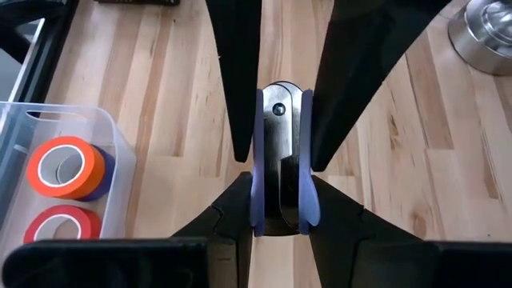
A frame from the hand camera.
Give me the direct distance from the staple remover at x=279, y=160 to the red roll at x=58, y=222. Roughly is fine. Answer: Roughly 28 cm.
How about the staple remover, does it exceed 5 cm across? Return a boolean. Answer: False
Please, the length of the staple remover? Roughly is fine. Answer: Roughly 6 cm.
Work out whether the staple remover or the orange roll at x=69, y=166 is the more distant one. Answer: The orange roll.
